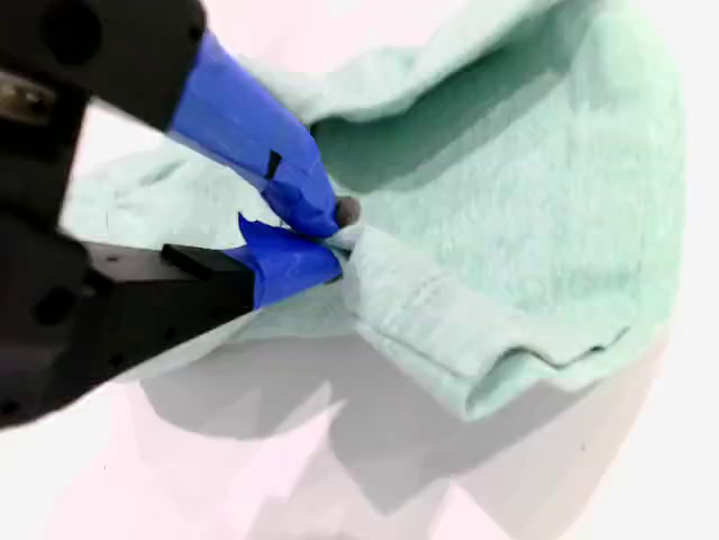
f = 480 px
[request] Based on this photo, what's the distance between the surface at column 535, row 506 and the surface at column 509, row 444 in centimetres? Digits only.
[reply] 1.7
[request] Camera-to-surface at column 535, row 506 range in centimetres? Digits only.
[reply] 13.1
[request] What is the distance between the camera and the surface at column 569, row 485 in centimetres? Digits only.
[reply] 13.0
